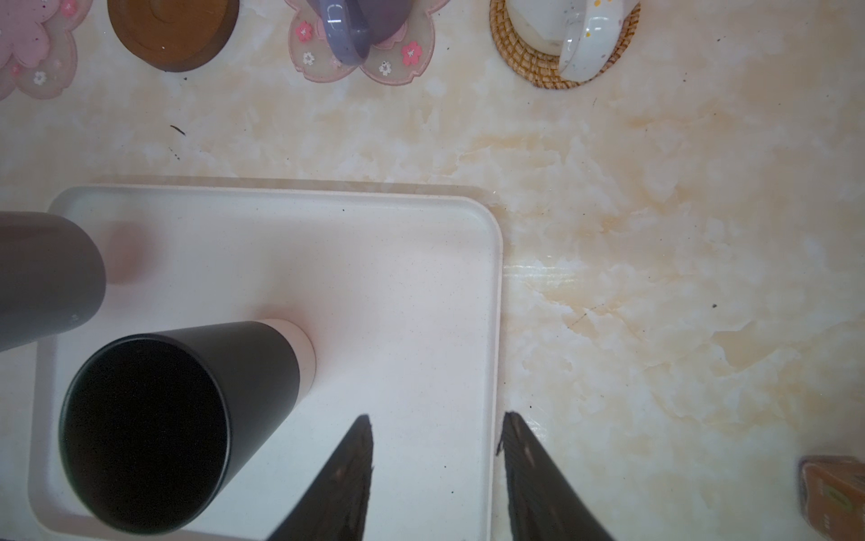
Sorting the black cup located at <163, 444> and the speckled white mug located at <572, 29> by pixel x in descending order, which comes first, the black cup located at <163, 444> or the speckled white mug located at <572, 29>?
The speckled white mug.
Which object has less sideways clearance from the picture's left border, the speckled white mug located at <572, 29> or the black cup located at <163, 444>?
The black cup.
